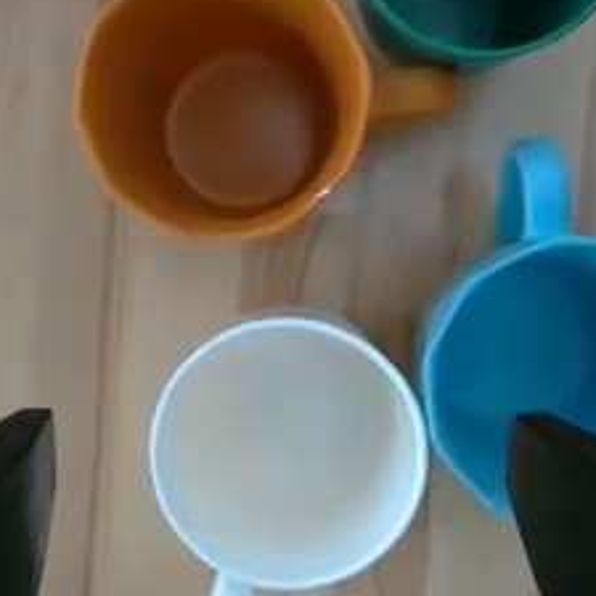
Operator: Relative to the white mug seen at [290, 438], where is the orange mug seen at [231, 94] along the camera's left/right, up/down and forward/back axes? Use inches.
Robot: left: 0.7 inches, up: 5.1 inches, forward: 1.9 inches
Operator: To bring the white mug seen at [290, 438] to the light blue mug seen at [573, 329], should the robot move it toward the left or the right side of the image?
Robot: right
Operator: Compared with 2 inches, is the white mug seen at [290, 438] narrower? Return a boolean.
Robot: false
